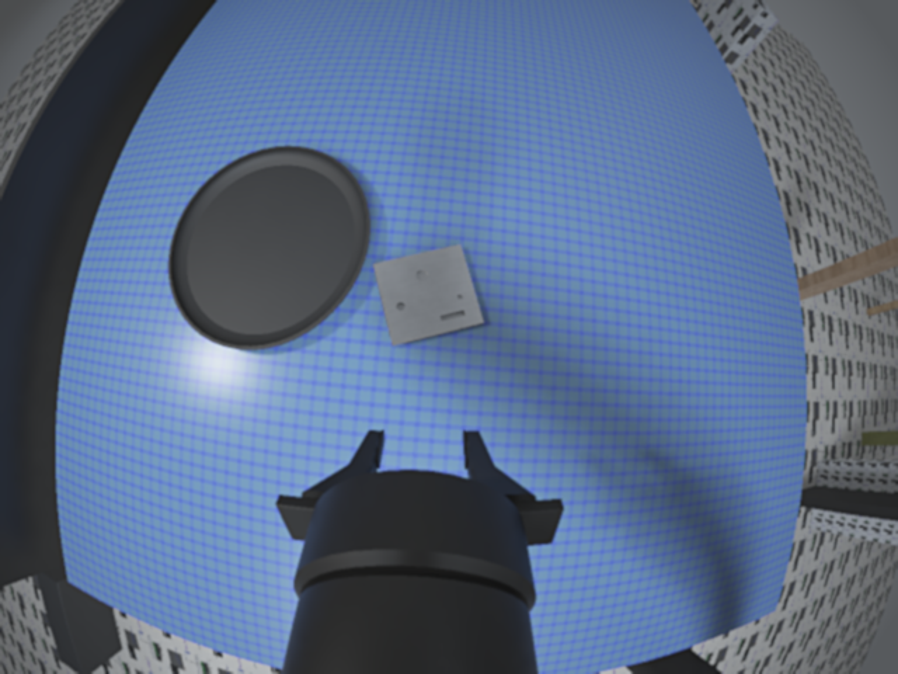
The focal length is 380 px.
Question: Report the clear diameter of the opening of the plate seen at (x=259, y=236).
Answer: About 8.3 inches

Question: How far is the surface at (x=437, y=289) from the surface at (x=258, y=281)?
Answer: About 6.8 inches

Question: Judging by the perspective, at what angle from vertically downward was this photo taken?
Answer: About 11°

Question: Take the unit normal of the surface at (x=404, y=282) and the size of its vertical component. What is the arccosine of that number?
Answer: About 0°

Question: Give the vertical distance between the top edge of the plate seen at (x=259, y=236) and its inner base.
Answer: About 0.5 inches

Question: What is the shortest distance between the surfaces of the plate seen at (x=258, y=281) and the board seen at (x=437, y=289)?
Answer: About 0.3 inches

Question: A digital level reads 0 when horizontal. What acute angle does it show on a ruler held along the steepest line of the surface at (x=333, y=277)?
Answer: About 1°

